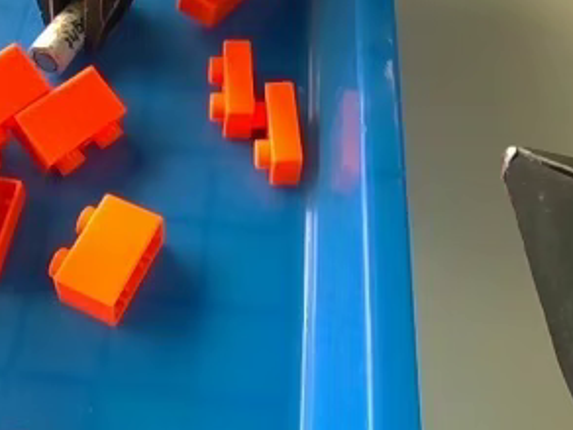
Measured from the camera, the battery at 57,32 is 0.24 metres away.
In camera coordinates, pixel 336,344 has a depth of 0.19 metres.
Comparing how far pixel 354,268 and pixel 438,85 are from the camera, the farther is pixel 438,85.
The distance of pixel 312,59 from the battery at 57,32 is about 0.09 metres.
